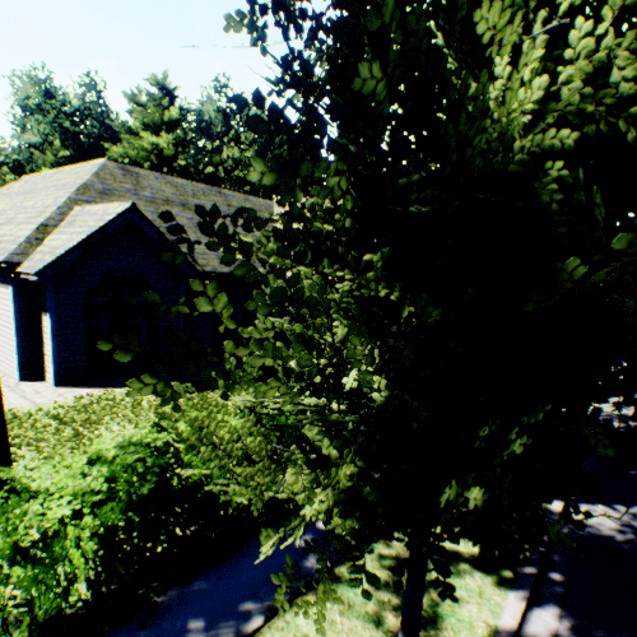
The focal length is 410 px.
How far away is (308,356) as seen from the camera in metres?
1.98

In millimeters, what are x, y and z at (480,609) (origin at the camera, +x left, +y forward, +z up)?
(-1889, 4456, -3390)

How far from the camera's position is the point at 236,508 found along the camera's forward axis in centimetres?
510

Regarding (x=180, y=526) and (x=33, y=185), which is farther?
(x=33, y=185)

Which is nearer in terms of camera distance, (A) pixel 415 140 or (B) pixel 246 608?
(A) pixel 415 140

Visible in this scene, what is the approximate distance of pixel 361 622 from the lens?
4203mm

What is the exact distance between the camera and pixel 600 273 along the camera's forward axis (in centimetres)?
127

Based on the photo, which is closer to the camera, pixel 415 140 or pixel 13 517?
pixel 415 140

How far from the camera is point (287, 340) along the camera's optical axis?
68.7ft

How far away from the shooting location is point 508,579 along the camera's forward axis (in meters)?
4.97

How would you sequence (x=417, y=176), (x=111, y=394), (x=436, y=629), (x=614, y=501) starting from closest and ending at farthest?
1. (x=417, y=176)
2. (x=436, y=629)
3. (x=614, y=501)
4. (x=111, y=394)

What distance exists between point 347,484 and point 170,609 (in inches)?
138

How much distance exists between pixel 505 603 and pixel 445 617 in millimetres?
833

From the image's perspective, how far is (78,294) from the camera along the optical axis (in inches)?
472

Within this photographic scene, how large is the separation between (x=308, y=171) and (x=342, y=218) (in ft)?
1.91

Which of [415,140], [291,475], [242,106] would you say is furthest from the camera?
[415,140]

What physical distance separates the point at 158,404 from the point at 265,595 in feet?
23.7

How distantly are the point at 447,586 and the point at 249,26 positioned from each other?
14.1 ft

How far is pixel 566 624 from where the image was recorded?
443 centimetres

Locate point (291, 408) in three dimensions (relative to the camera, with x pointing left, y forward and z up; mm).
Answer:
(141, 2083, -469)

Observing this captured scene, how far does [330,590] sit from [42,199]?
18.7m

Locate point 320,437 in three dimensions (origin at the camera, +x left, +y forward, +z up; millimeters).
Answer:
(-11, 2305, -691)

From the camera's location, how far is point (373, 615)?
14.1ft
